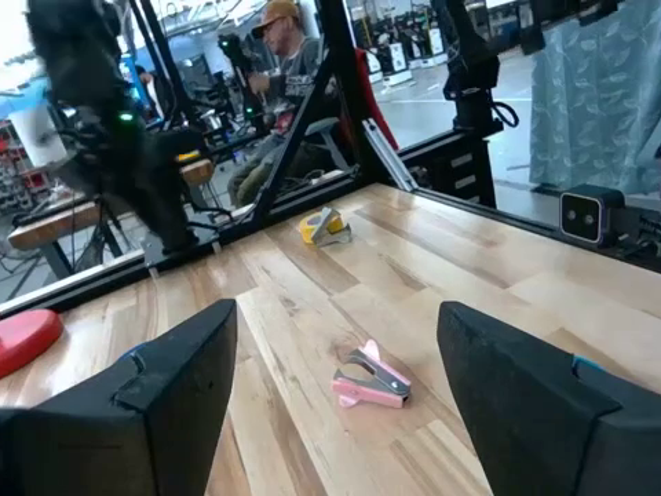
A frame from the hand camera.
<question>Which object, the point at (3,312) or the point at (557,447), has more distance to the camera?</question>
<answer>The point at (3,312) is the more distant one.</answer>
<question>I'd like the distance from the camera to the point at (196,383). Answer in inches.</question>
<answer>Somewhere near 2.9 inches.</answer>
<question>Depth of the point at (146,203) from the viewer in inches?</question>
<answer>The depth is 21.5 inches.</answer>
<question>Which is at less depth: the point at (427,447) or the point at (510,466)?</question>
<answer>Pretty sure it's the point at (510,466).</answer>
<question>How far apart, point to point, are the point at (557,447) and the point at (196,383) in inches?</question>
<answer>My estimate is 2.3 inches.</answer>
